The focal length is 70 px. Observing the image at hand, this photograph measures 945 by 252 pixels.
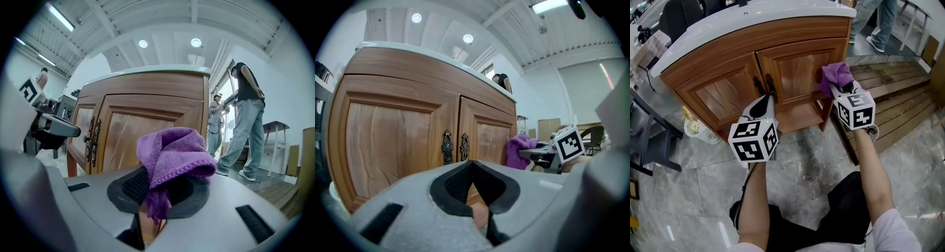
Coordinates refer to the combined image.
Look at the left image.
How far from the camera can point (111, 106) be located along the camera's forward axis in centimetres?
18.4

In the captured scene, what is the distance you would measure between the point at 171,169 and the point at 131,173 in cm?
4.3

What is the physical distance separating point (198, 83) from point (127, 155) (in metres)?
0.23

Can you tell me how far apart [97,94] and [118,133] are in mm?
192

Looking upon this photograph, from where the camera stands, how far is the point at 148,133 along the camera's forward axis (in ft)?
0.50

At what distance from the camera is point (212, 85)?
415.5 cm

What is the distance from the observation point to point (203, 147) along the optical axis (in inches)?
3.38

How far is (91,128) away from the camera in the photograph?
0.18m

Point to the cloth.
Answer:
(172, 152)

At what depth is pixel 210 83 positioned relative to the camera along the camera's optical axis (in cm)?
413.9

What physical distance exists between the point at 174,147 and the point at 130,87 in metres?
0.18

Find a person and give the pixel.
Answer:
(248,123)

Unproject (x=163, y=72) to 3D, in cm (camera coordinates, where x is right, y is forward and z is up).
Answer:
(1.0, 16.7, 14.2)

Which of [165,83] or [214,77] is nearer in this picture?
[165,83]

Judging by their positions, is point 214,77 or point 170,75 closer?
point 170,75

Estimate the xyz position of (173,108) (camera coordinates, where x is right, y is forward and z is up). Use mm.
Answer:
(29, 144, 37)

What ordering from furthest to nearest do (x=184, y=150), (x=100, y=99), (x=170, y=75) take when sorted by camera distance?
(x=100, y=99) → (x=170, y=75) → (x=184, y=150)

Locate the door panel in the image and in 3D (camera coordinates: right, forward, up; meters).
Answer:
(132, 135), at (-0.059, 0.160, -0.019)

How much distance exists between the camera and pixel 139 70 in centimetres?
18.4

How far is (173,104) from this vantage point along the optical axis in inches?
5.74
